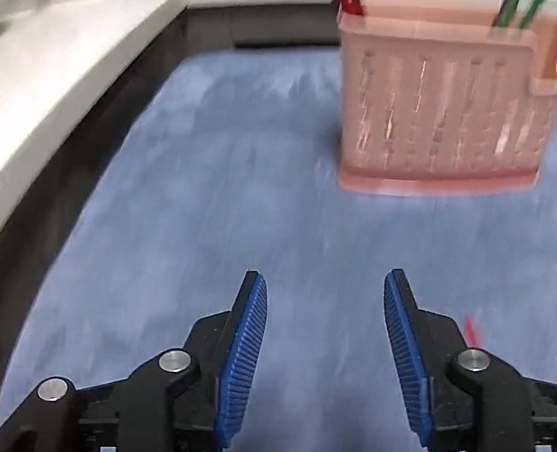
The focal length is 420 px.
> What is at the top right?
A pink plastic basket
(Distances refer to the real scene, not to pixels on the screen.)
> What's the distance between the spot at [477, 159] and the spot at [314, 371]? Tell me briefly.
That's roughly 20.8 cm.
> Find the depth of the spot at [540, 242]. Tell me briefly.
It's about 28.9 cm away.
> Find the real distance, not the image one, between the spot at [540, 242] and the blue-clothed desk at [254, 138]. Tell me briefly.
Just about 28.0 cm.
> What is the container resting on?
The container is resting on a blue surface.
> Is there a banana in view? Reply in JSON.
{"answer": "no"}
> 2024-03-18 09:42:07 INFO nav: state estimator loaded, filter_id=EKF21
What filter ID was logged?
The logged filter ID is EKF21.
> Camera distance of the blue-clothed desk at [254, 138]? Tell me briefly.
Approximately 41.0 cm.
